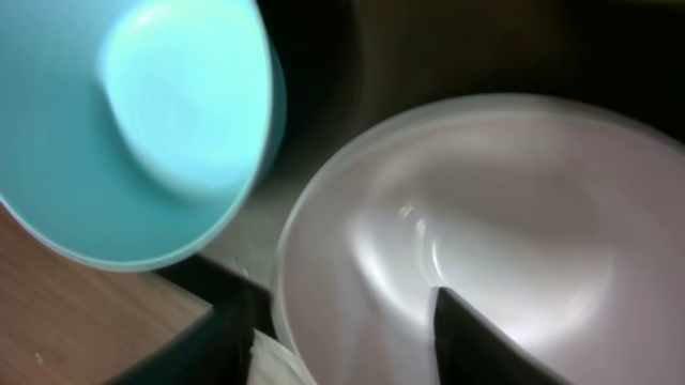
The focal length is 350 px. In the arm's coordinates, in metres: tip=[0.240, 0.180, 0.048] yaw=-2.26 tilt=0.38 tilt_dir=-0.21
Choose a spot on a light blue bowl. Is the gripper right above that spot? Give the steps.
Light blue bowl: at (84, 194)
Where the gripper would land: (356, 276)
Gap right in the picture ≈ -0.118 m
Gap up in the picture ≈ 0.028 m
Picture right, in the arm's axes = (cos(yaw), sin(yaw)) = (cos(-2.26), sin(-2.26)) = (-0.636, -0.772)
Picture up, in the arm's axes = (-sin(yaw), cos(yaw)) = (0.772, -0.636)
Move = gap right · picture right + gap up · picture up = -0.118 · (-0.636, -0.772) + 0.028 · (0.772, -0.636) = (0.097, 0.073) m
New position = tip + move = (0.240, 0.180) + (0.097, 0.073) = (0.337, 0.253) m
Length of the move = √(0.097² + 0.073²) = 0.121 m
Lined up (within 0.02 m)? 0.121 ≥ 0.02, so no
